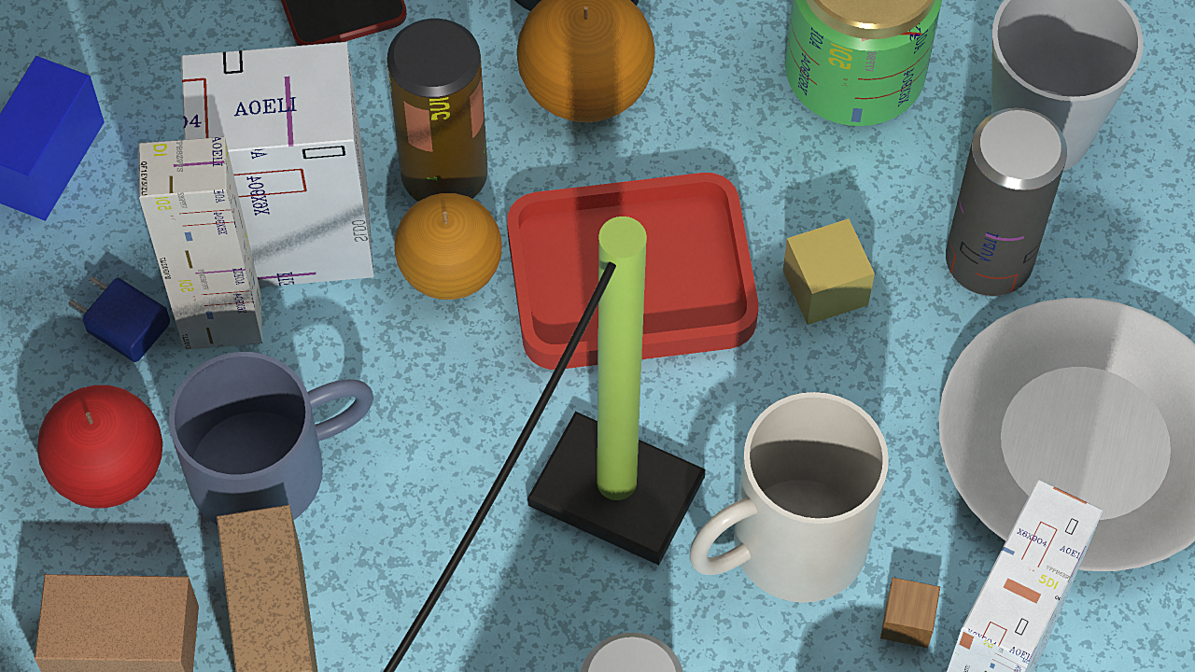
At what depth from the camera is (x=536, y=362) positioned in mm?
1585

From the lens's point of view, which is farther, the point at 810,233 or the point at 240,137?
the point at 810,233

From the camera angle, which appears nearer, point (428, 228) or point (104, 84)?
point (428, 228)

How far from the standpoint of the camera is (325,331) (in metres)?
1.596

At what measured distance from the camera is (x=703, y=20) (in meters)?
1.698

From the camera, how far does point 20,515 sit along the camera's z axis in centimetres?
154.2

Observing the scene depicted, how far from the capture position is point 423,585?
4.997 ft

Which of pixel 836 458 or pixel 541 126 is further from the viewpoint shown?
pixel 541 126

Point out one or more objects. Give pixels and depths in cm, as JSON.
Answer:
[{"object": "block", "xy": [910, 612], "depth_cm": 148.8}, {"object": "box", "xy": [201, 241], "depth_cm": 147.8}]

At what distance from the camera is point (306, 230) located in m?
1.554

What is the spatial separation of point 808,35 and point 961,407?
0.239 meters

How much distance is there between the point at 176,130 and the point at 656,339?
1.088 ft

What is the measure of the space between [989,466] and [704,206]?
0.237m

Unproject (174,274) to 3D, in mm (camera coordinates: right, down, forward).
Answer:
(-237, -34, 1509)

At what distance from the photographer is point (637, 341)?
4.471 feet

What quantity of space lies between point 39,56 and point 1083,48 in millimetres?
644

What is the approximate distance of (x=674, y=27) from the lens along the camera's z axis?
5.563 feet

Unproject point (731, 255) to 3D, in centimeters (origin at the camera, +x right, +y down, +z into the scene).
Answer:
(8.0, -4.8, 161.7)
